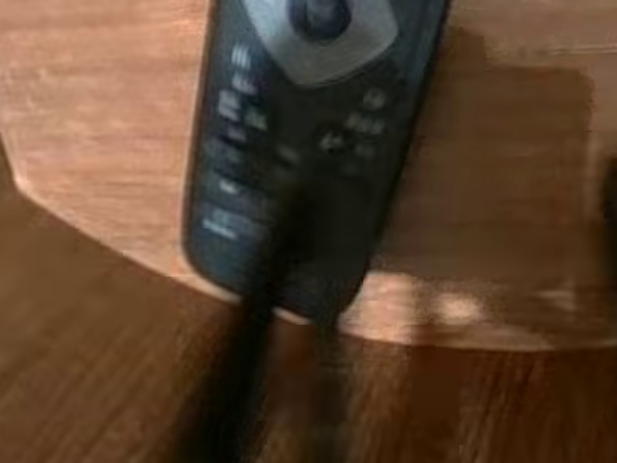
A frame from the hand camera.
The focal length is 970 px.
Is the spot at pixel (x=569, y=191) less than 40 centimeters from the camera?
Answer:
yes
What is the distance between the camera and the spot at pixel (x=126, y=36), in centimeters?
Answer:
About 23.0 centimeters from the camera.
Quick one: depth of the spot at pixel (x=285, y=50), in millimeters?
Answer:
Looks like 197 millimeters.
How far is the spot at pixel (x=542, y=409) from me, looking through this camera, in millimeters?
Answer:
Approximately 226 millimeters.
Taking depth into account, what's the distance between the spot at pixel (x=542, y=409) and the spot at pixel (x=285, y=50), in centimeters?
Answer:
That's roughly 10.3 centimeters.
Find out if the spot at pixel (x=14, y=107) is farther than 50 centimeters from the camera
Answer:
no
